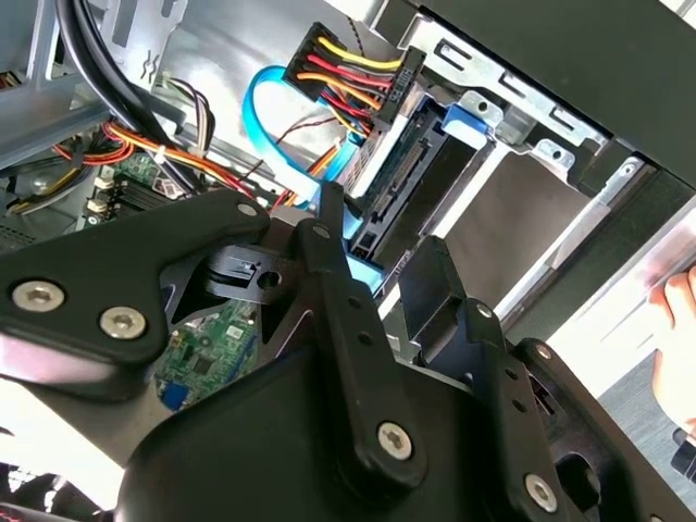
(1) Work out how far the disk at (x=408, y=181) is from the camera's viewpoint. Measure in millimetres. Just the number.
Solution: 176
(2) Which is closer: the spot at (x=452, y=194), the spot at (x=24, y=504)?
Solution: spot at (x=452, y=194)
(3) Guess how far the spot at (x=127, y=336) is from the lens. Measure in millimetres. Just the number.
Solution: 64
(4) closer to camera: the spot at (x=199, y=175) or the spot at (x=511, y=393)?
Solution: spot at (x=511, y=393)
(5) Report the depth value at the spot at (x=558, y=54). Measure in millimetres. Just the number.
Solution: 132
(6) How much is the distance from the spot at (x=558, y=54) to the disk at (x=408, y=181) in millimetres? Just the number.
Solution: 67
